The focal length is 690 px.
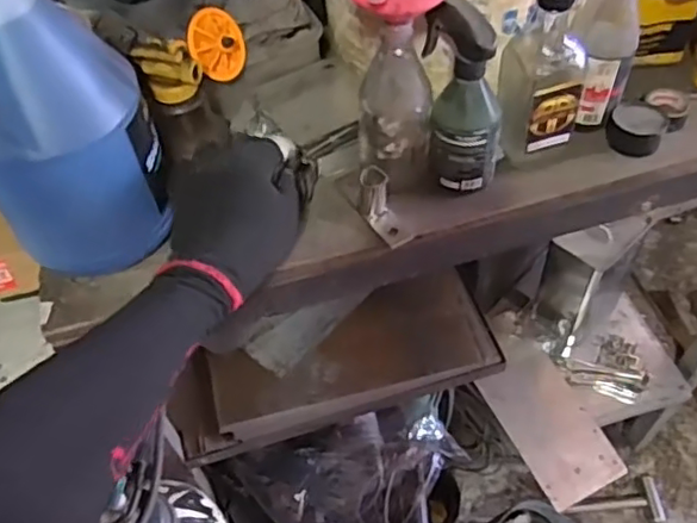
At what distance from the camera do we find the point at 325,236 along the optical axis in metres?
0.65

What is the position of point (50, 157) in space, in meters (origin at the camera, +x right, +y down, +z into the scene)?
(-0.217, -0.074, 0.521)

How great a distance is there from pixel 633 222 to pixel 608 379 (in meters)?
0.29

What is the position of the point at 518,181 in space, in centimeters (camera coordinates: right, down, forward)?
(16.5, -7.6, 67.1)

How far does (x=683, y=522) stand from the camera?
1.46m

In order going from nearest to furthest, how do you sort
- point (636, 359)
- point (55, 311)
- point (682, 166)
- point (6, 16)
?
point (6, 16)
point (55, 311)
point (682, 166)
point (636, 359)

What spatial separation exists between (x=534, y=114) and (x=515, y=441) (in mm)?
692

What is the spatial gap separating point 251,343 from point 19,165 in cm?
49.1

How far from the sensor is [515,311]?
1.34 m

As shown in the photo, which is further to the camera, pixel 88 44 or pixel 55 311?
pixel 55 311

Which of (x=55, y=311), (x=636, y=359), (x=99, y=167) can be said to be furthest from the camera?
(x=636, y=359)

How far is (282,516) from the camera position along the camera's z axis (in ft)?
3.29

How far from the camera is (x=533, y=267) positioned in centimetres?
137.6

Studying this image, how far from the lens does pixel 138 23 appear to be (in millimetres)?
747

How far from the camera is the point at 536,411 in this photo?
47.23 inches

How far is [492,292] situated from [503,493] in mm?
519

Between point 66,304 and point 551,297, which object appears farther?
point 551,297

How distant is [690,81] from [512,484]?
104.7 cm

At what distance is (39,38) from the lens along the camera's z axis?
50.0 centimetres

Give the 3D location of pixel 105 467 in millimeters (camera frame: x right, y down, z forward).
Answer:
(-140, 120, 400)

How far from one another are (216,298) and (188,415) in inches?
18.09

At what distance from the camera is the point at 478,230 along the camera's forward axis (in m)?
0.67
